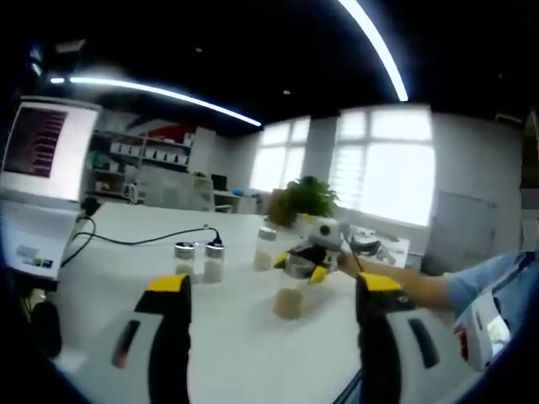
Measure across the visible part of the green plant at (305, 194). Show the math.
True size ≈ 34.9 cm
Edges: (286, 193), (337, 198)
Apparent size = √((337 - 286)² + (198 - 193)²) = 51 px
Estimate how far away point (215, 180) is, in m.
3.41
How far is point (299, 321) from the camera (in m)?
0.28
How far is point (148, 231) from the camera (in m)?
0.55
